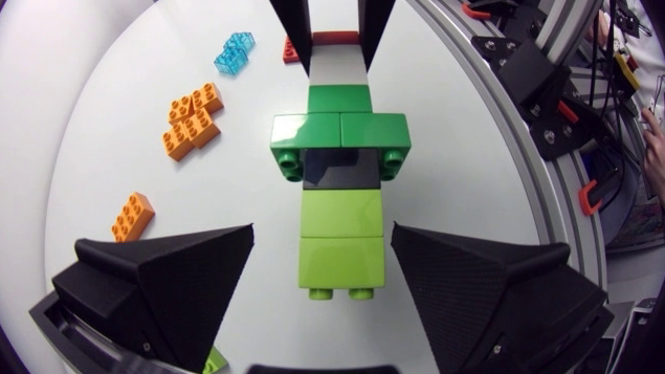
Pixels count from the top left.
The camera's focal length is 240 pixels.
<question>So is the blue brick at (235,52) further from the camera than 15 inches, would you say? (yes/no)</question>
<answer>no</answer>
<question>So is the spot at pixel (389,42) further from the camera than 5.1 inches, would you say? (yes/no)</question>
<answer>yes</answer>
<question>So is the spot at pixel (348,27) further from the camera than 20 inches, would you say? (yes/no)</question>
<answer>no</answer>
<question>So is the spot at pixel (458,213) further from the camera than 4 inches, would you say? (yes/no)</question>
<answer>yes</answer>
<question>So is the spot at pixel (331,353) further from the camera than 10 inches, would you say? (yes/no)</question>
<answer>no</answer>
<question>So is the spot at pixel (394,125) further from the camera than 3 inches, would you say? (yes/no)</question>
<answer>yes</answer>
